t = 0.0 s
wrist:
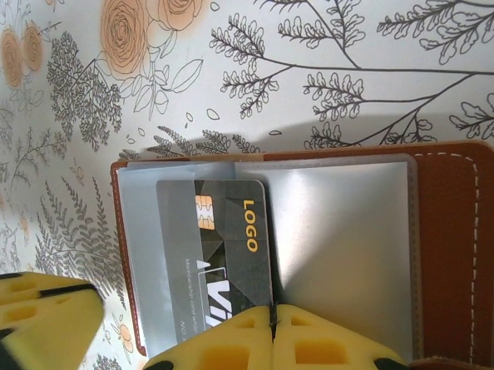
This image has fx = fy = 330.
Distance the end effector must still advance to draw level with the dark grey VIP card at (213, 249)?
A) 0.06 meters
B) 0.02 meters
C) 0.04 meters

B

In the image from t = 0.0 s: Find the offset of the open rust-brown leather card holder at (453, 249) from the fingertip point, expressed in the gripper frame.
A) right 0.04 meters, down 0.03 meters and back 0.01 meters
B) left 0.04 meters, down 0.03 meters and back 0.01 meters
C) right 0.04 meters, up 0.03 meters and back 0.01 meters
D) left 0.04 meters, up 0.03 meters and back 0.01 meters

C

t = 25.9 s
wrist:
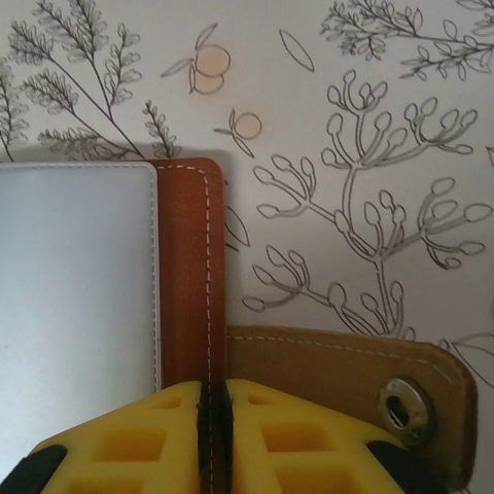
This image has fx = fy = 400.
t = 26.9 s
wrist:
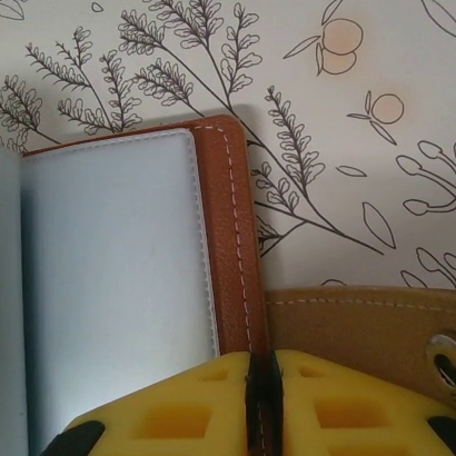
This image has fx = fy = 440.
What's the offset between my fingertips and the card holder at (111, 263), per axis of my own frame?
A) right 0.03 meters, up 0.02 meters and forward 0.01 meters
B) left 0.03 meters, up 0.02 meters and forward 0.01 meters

B

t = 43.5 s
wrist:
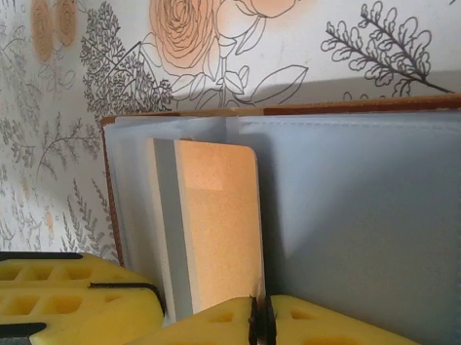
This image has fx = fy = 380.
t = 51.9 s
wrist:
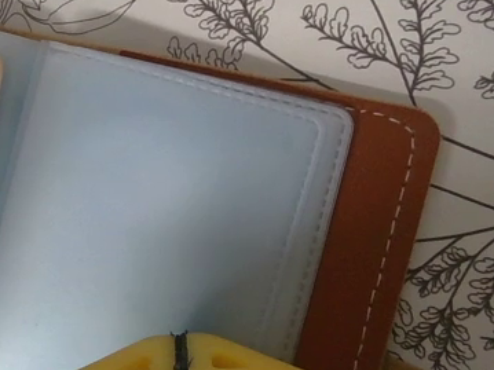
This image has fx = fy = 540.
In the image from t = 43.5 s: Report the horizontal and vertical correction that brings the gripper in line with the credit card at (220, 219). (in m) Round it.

Left 0.01 meters and up 0.02 meters

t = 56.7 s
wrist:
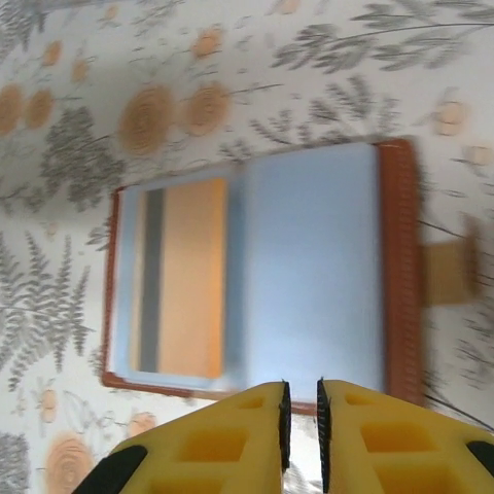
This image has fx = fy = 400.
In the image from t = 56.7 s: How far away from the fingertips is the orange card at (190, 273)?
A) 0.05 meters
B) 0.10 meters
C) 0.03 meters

B

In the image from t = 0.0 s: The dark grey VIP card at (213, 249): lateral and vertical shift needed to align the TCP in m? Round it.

Left 0.02 meters and up 0.01 meters

